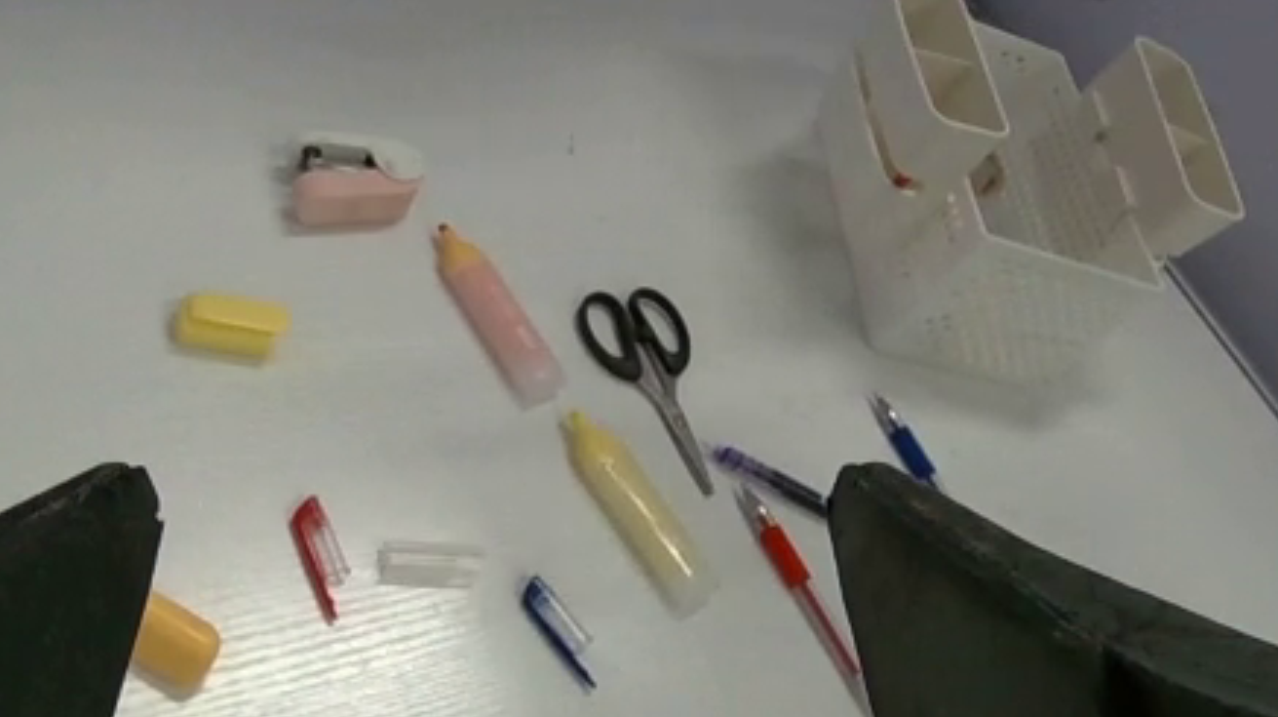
Input: Would a 8.6 cm slot accommodate the organizer at (x=1010, y=270) widthwise?
Output: no
Input: i need the depth for the organizer at (x=1010, y=270)
Use cm.
Output: about 58.1 cm
